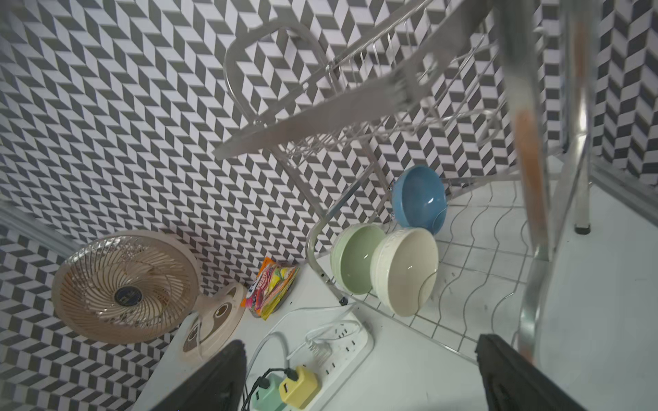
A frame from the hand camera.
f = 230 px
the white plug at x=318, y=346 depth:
0.398 m
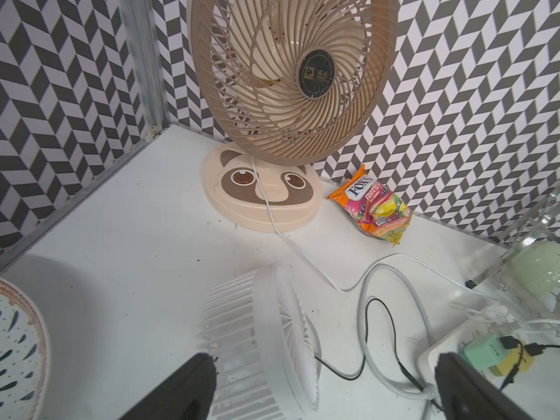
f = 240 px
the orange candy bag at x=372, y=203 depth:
0.477 m
